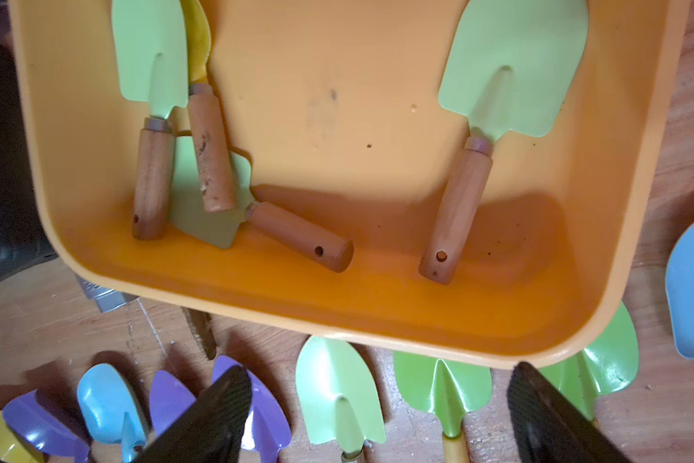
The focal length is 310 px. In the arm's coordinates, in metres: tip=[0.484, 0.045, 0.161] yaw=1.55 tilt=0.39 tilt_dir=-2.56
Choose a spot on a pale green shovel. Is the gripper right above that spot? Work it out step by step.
Pale green shovel: pixel (515, 46)
Spot straight below the gripper: (421, 264)
Error right in the picture ≈ 0.051 m
Error up in the picture ≈ 0.126 m
Picture right, in the arm's axes = (cos(yaw), sin(yaw)) = (cos(1.55), sin(1.55)) = (0.021, 1.000)
Picture up, in the arm's axes = (-sin(yaw), cos(yaw)) = (-1.000, 0.021)
Move = error right × picture right + error up × picture up = 0.051 × (0.021, 1.000) + 0.126 × (-1.000, 0.021) = (-0.125, 0.054) m
Target = tip + move = (0.484, 0.045) + (-0.125, 0.054) = (0.359, 0.099) m
Distance to move = √((-0.125)² + 0.054²) = 0.136 m
Lined up (within 0.02 m)? 0.136 ≥ 0.02, so no
